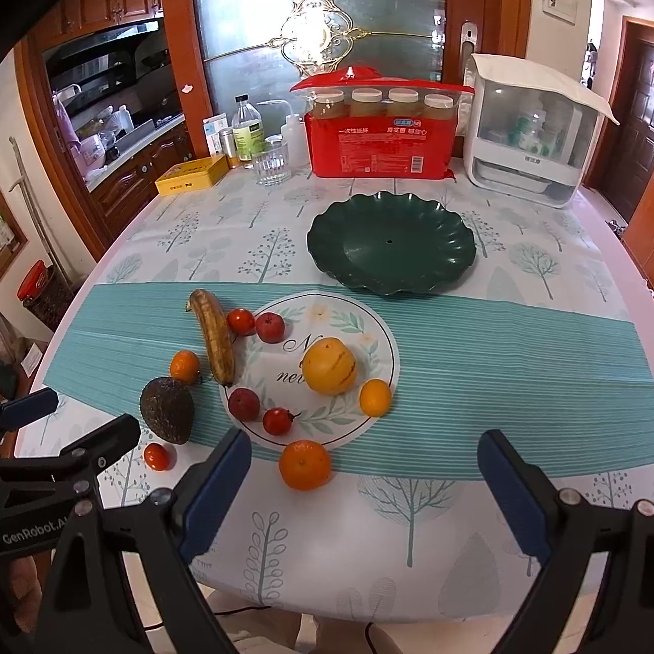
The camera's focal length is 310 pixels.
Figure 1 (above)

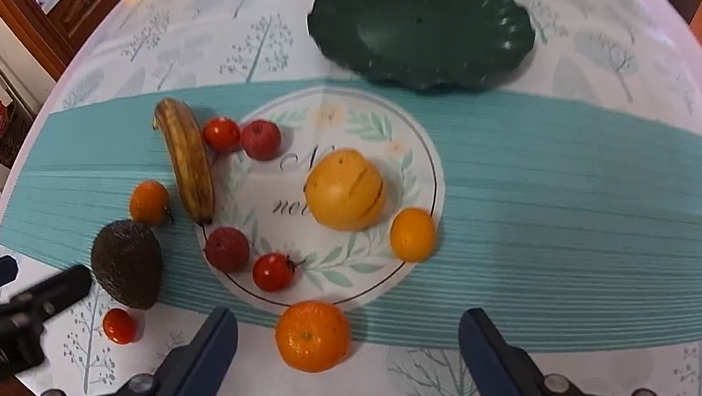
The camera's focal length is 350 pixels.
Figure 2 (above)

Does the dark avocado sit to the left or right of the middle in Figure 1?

left

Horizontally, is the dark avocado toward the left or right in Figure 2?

left

